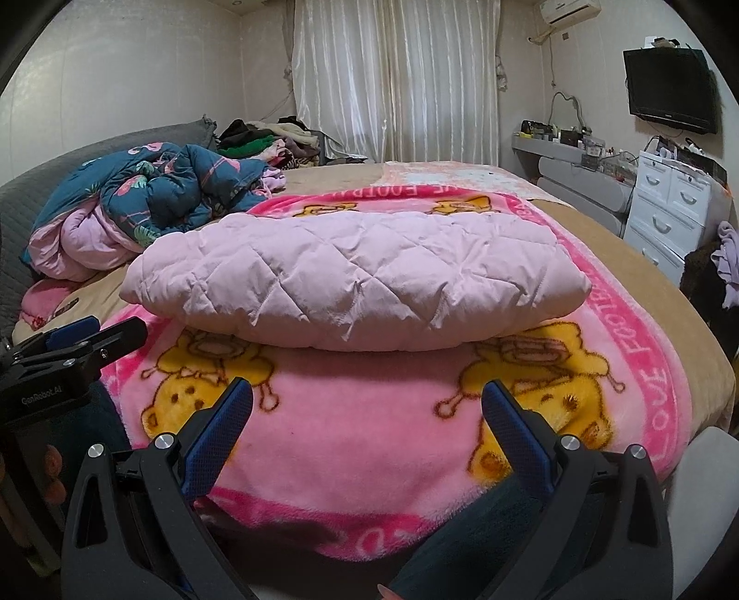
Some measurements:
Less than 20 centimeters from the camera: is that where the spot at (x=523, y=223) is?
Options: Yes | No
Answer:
No
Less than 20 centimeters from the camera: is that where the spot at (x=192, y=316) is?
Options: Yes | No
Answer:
No
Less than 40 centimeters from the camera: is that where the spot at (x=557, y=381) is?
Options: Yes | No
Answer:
Yes
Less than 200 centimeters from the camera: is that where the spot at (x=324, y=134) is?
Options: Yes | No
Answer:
No
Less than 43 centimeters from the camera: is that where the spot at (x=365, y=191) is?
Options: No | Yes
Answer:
No
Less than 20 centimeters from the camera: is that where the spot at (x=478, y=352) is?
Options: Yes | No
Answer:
No
